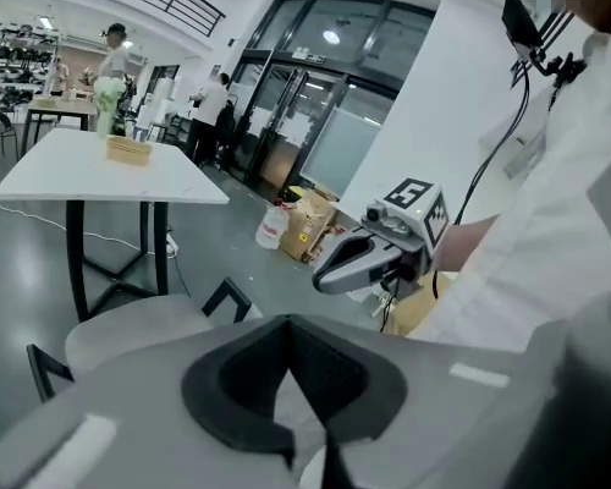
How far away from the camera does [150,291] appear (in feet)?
2.825

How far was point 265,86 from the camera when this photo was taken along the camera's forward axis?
2.705 meters

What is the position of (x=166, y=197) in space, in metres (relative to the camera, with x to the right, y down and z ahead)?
(-0.398, -0.129, 0.435)

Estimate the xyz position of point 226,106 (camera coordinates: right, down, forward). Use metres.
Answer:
(-1.394, -2.470, 2.605)

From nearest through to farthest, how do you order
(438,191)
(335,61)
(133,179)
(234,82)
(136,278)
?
(438,191) → (133,179) → (136,278) → (335,61) → (234,82)

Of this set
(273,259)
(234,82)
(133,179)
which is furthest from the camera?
(234,82)

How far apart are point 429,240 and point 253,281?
1369 mm

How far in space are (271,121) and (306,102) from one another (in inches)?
27.52

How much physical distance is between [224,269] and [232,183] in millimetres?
2150

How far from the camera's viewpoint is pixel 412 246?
0.718 ft

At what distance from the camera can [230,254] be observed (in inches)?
60.19

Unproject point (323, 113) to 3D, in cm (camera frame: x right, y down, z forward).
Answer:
(31.4, -205.6, 248.3)

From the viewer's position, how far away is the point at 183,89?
2760mm

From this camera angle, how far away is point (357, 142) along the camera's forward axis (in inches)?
96.21

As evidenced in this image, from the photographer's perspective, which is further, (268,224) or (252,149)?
(252,149)

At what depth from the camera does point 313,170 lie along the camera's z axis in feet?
9.007

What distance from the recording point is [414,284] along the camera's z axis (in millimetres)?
266

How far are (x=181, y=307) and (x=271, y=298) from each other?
2.930 feet

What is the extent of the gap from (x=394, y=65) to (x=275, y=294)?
3532 mm

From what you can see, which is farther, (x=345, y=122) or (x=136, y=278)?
(x=345, y=122)

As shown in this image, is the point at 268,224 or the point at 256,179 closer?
the point at 268,224

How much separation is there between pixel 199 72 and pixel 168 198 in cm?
452.1

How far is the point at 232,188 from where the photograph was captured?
109.81 inches
